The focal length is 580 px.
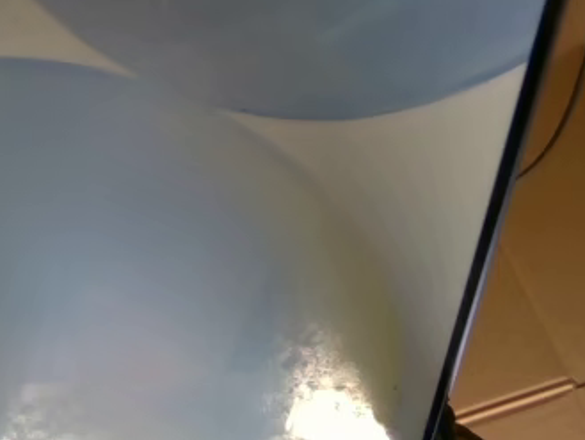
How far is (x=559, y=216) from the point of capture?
0.916 meters

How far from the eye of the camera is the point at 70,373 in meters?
0.074

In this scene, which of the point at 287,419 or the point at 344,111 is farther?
the point at 287,419

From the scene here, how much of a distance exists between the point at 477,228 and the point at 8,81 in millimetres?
56

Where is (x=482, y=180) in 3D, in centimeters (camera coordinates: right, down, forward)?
(2.2, -0.4, 7.1)

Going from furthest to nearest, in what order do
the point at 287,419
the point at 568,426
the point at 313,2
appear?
the point at 568,426
the point at 287,419
the point at 313,2

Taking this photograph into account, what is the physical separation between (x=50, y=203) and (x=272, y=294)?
0.097 ft

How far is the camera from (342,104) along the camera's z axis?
0.064 m

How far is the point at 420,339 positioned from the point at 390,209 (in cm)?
2.1

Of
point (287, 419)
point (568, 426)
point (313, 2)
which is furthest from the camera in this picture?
point (568, 426)

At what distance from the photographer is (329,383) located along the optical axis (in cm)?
8.2

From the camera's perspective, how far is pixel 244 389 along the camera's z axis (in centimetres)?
8.1

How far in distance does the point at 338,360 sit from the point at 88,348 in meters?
0.034

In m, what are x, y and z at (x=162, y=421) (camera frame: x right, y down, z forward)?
(-0.019, 0.029, 0.081)

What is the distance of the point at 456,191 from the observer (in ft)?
0.234

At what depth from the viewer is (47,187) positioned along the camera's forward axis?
0.062 m

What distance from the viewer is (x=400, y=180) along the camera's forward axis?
0.228 ft

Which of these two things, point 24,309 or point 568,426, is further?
point 568,426

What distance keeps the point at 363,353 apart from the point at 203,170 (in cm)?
3.5

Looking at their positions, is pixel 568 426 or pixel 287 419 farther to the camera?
pixel 568 426

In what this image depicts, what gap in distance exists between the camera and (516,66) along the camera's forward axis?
65 millimetres

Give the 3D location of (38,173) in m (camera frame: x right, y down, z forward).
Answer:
(-0.028, -0.005, 0.061)

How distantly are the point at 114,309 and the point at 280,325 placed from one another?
2.2 cm
